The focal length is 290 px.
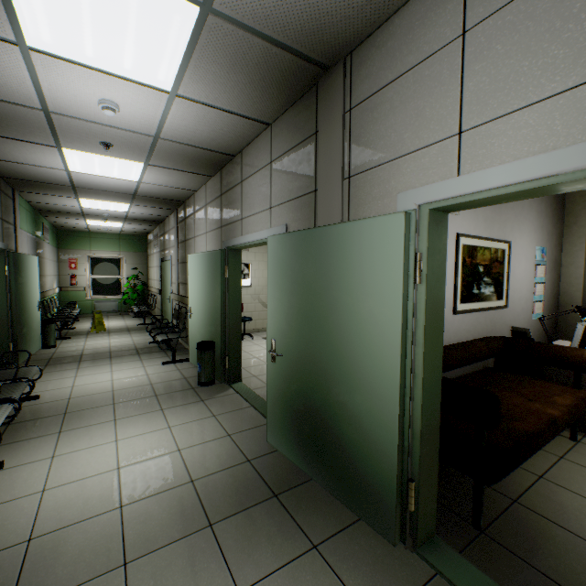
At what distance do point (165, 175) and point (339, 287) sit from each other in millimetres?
4063

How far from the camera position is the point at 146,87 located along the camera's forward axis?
2525mm

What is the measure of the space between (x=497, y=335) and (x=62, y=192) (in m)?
7.99

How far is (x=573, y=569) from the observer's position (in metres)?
1.69

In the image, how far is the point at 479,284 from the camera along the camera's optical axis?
352 centimetres

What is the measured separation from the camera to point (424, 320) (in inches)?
66.6

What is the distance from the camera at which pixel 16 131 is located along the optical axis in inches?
131

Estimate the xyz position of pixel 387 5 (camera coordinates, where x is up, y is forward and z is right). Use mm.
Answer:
(1710, 1740, 563)

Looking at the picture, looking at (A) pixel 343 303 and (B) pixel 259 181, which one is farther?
(B) pixel 259 181

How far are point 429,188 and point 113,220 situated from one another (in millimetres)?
9602

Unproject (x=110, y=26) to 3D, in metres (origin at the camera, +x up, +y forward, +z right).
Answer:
(1.73, 1.90, -1.19)

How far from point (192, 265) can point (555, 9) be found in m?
5.05

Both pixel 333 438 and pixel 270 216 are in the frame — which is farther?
pixel 270 216

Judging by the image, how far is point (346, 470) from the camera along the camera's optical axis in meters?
2.09

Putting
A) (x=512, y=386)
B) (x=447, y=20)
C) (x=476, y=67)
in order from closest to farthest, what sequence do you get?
(x=476, y=67) < (x=447, y=20) < (x=512, y=386)

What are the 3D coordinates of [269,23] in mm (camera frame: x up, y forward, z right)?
(1724, 1873, -149)

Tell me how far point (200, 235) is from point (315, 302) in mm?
4039

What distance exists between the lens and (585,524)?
2004 mm

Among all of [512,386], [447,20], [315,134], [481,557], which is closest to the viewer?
[447,20]

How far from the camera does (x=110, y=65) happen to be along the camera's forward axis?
89.0 inches

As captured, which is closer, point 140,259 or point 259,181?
point 259,181

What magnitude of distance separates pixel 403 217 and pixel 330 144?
3.42 feet

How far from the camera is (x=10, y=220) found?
214 inches
